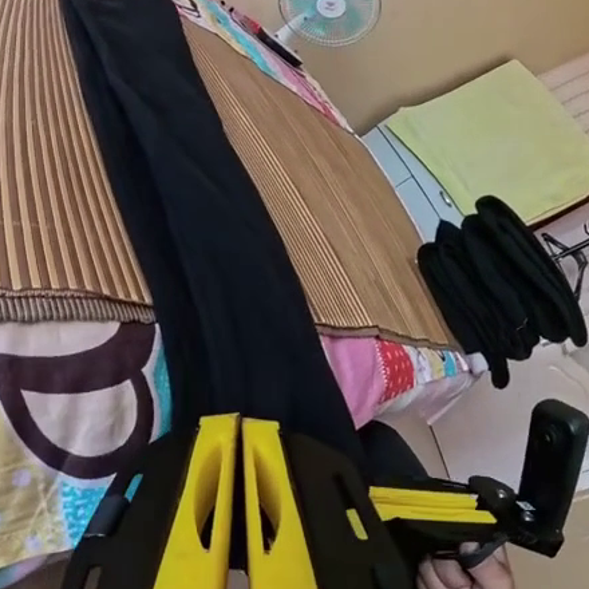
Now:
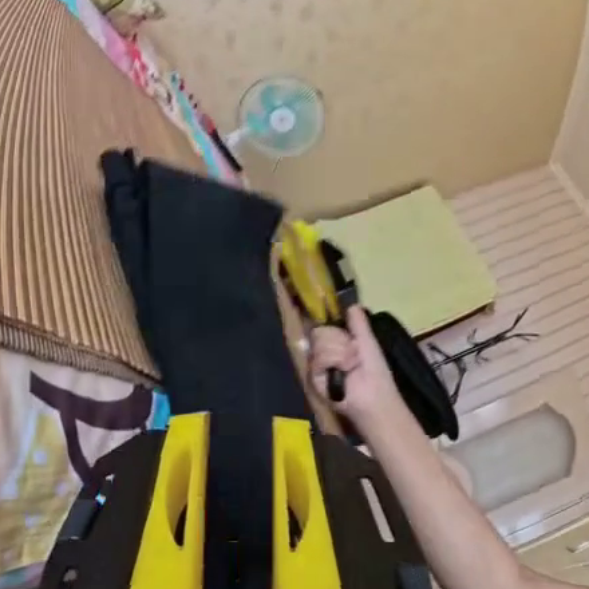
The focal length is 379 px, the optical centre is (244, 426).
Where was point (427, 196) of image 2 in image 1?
[516, 71]
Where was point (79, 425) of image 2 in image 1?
[28, 395]
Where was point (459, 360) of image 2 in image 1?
[578, 253]
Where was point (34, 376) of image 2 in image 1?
out of view
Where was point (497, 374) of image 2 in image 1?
out of view
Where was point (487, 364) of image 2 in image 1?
out of view
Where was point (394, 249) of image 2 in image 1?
[489, 131]
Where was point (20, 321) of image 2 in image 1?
out of view
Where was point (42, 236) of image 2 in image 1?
out of view
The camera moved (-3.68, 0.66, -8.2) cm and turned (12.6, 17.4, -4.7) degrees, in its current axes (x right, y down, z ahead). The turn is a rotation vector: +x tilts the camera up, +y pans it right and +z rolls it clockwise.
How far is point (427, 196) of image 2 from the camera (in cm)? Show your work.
Same point in image 1: (516, 71)
Lens distortion: too large to triangulate
Depth ≈ 180.7 cm
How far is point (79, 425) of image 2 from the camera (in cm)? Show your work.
Same point in image 1: (28, 395)
Lens distortion: too large to triangulate
Depth ≈ 18.8 cm
